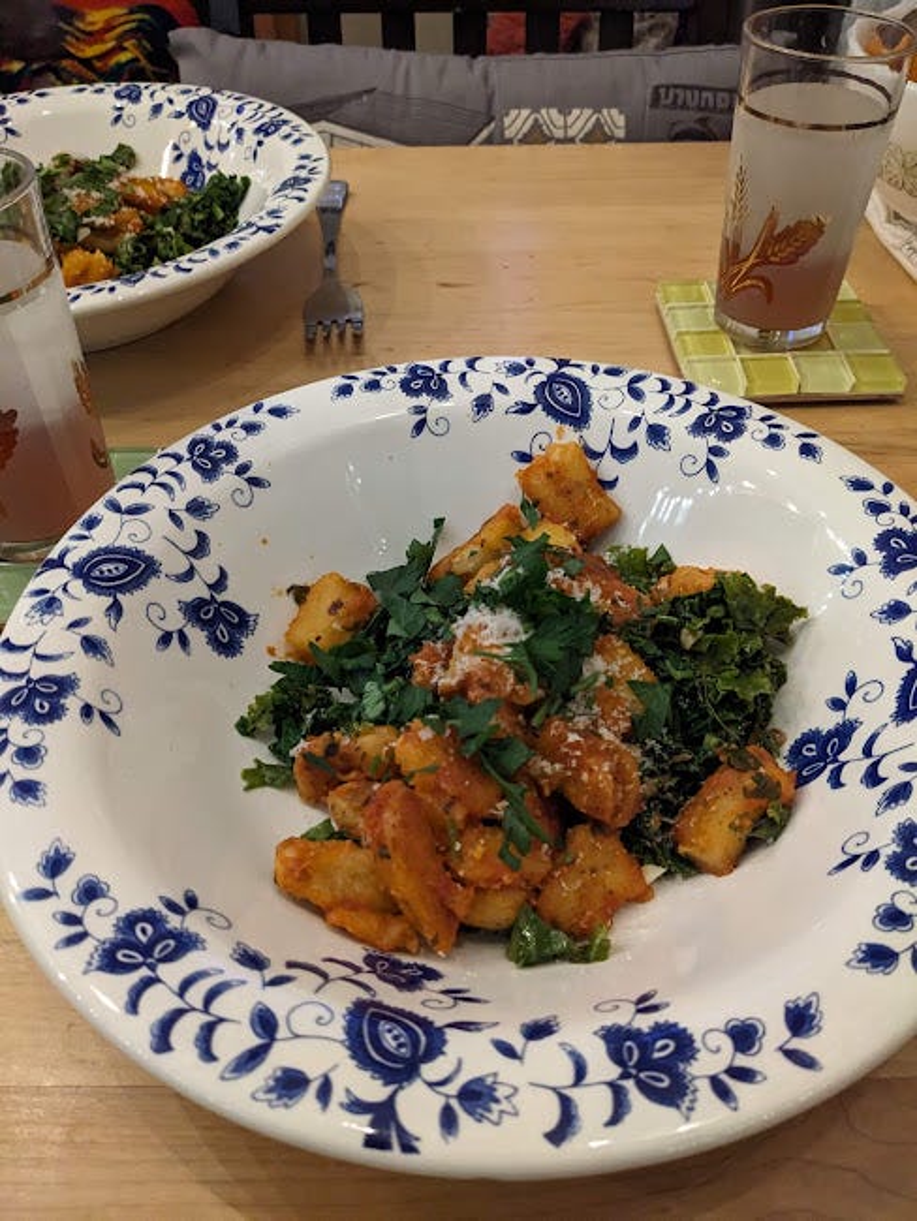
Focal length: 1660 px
Need the green placemat seen at [780, 370]'s length. Answer in cm. Just the number. -> 10.7
I need the actual distance from the green placemat seen at [780, 370] to the metal fork seen at [331, 286], not the on-screen one. Answer in cm. Just the number. -> 21.3
How far from the camera would you say the green placemat seen at [780, 370] is? Answer in cm. Just the number. -> 72.5
How far from the camera would you say the metal fork is? Answer in cm. Just the number. -> 78.1
